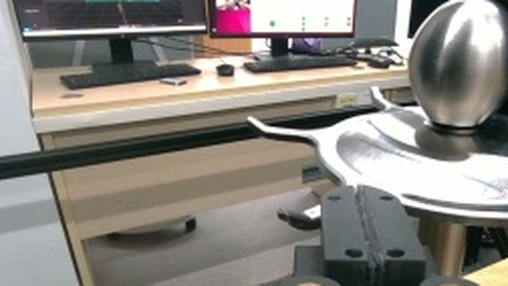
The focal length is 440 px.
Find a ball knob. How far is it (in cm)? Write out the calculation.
Location: (466, 57)
Edge pixels: (425, 22), (502, 99)
Size in the image = √((502 - 425)² + (99 - 22)²) = 109 px
Real size ≈ 3.2 cm
Distance from the camera = focal length · real size / size in the image = 440 · 3.2 / 109 = 12.9 cm
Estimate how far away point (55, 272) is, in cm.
129.1
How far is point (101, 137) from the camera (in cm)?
120.3
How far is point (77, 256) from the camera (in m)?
1.32
